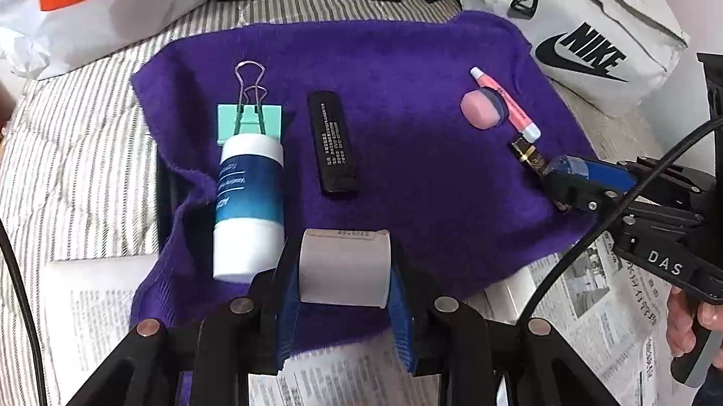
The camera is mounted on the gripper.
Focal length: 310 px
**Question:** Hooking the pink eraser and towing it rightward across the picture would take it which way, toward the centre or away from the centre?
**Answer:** away from the centre

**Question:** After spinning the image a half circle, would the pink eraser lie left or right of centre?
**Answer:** left

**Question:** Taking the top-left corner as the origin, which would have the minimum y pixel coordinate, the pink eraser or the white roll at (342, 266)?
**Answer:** the pink eraser

